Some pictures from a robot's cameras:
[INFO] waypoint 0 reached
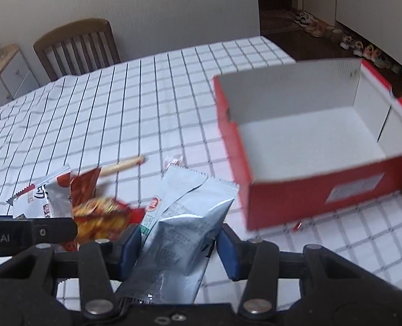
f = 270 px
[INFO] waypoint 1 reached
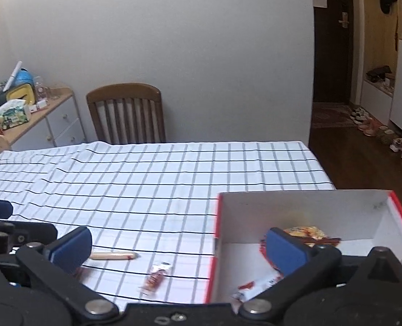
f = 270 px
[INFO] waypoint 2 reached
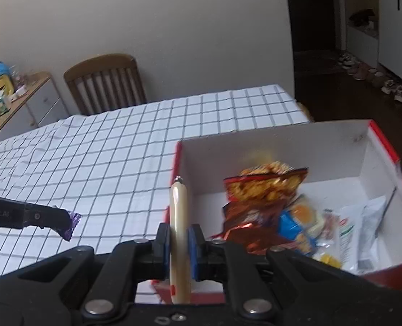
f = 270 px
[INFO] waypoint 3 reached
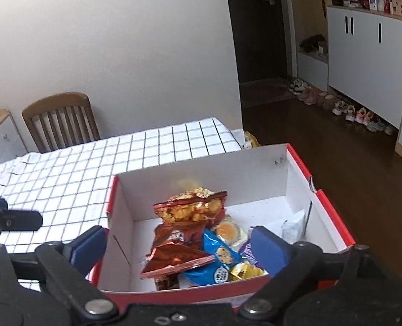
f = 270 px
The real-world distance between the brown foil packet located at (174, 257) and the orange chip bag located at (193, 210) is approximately 88 mm.
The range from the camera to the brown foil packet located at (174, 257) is 285 mm.
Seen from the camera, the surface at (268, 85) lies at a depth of 2821 mm.
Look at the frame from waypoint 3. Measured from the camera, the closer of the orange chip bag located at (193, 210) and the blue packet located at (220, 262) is the blue packet.
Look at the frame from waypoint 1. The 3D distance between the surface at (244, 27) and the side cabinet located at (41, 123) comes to 1002 mm.
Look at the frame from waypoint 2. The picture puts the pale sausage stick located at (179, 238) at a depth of 127 mm.
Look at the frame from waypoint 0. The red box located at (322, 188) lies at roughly 266 mm from the camera.
